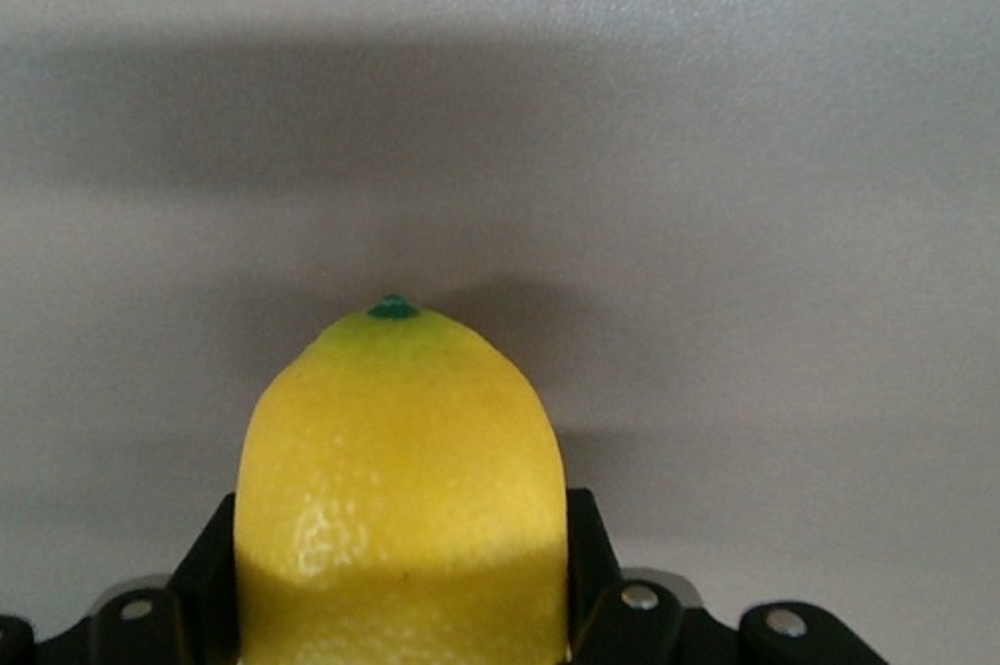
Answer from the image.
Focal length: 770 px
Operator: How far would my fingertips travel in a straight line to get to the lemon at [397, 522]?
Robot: 1.9 in
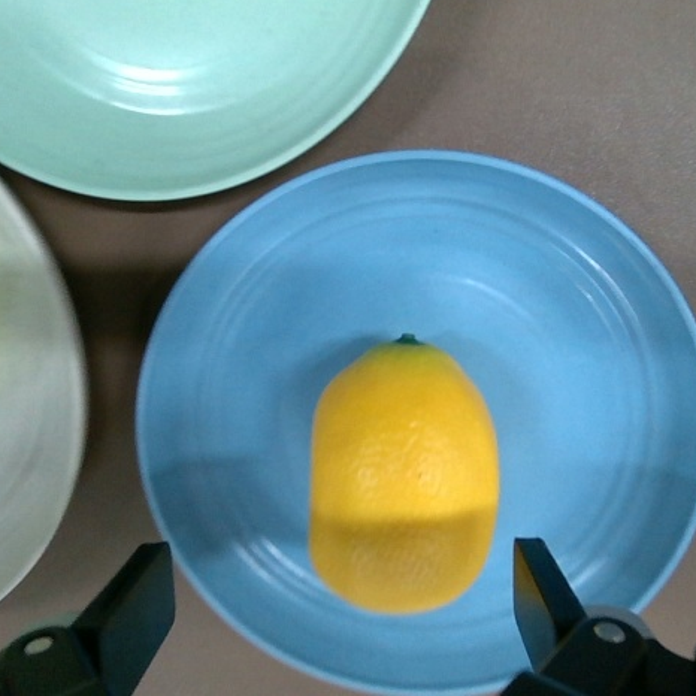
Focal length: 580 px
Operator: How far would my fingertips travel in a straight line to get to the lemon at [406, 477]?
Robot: 1.1 in
